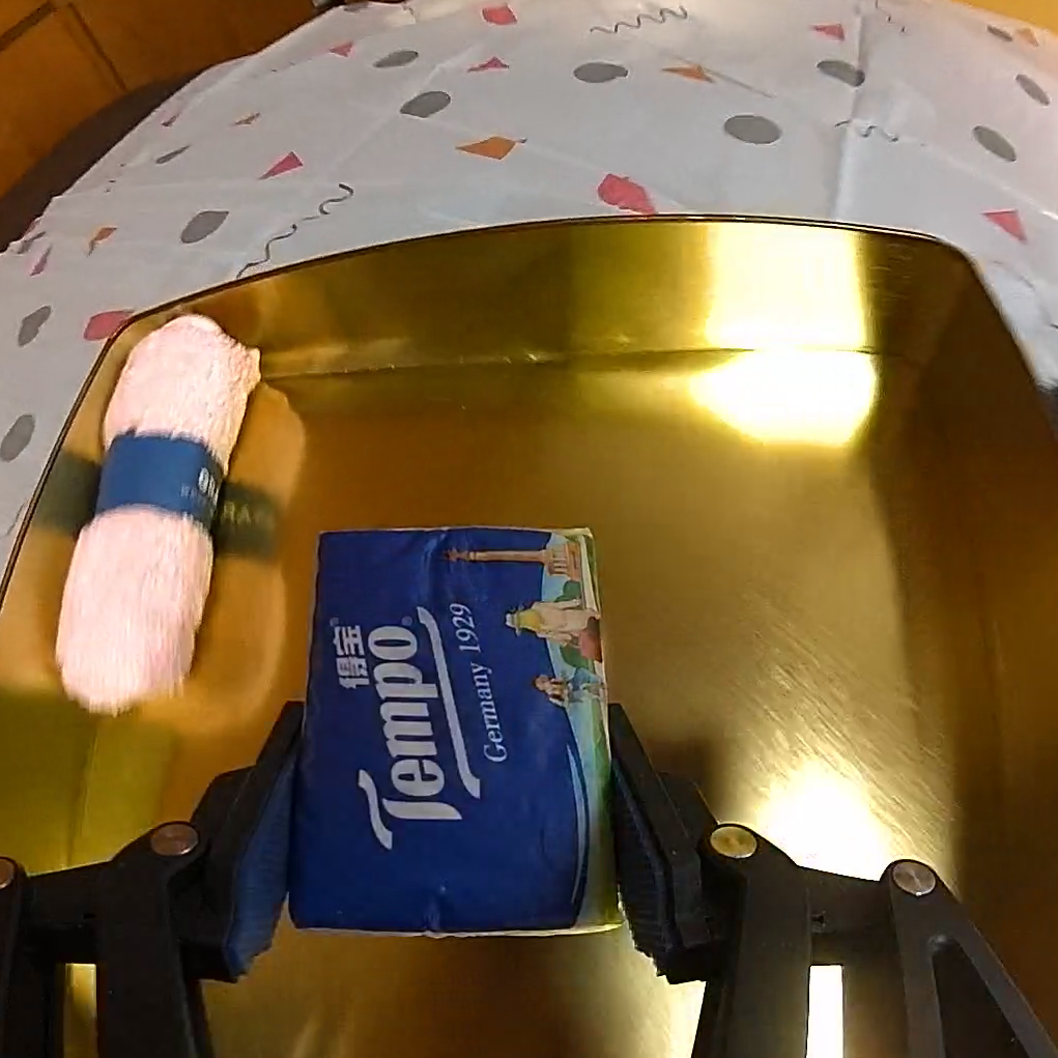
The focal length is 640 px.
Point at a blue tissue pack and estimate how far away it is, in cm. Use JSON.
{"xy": [451, 728], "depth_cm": 9.7}
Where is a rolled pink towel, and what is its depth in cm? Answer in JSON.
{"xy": [155, 532], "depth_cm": 16.5}
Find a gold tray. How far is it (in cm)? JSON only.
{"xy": [922, 656], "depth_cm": 13.1}
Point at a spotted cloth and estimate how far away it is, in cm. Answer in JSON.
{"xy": [663, 107], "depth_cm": 24.6}
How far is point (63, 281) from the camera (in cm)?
32.8
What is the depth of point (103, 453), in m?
0.193
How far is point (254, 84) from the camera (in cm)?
38.5
